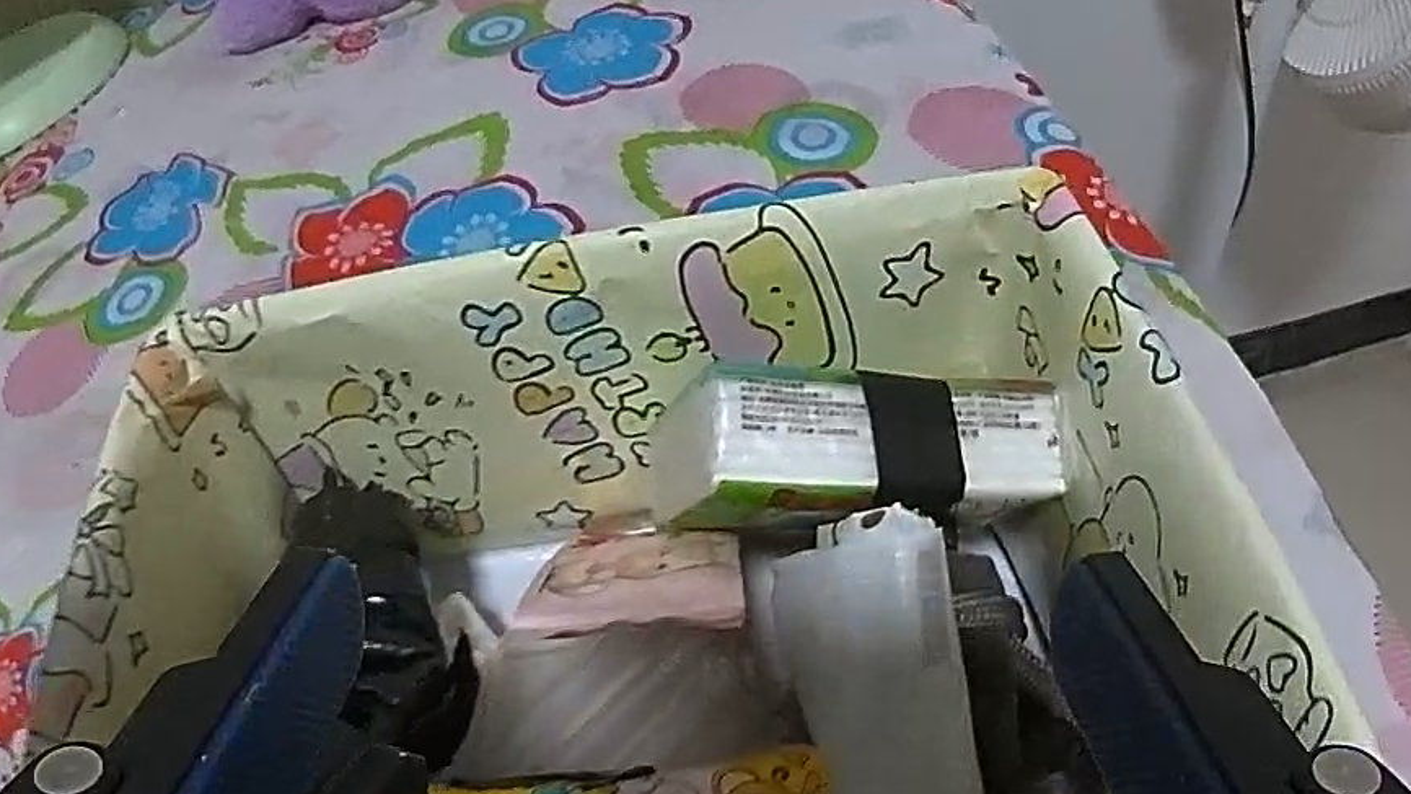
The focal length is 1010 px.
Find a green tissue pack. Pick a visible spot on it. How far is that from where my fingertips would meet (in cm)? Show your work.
Where the fingertips would meet: at (713, 574), depth ≈ 12.9 cm
Green tissue pack: at (861, 447), depth ≈ 17.4 cm
Ahead = object depth - fingertip depth = 17.4 - 12.9 = 4.5 cm
Right of the fingertips ≈ 2.6 cm
Down from the fingertips ≈ -1.0 cm
Distance = √(ahead² + right² + down²) = √(4.5² + 2.6² + (-1.0)²) = 5.3 cm
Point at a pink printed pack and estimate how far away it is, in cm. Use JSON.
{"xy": [632, 586], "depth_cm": 17.9}
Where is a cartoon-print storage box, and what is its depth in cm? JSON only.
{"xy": [1167, 489], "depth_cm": 14.8}
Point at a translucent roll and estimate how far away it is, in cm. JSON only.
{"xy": [885, 696], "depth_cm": 15.7}
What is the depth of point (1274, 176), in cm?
92.9
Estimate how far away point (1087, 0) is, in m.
0.752
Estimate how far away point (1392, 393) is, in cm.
112.4
